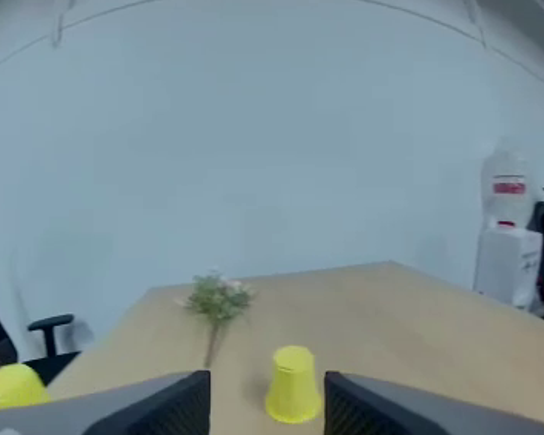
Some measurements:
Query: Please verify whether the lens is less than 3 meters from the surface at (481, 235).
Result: yes
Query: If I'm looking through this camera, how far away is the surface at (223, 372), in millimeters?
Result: 314 millimeters
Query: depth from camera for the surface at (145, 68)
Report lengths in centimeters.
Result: 90.4 centimeters
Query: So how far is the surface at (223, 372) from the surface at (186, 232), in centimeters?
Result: 71.0 centimeters
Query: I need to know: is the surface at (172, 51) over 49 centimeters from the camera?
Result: yes
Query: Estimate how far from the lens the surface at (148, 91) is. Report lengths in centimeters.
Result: 90.9 centimeters
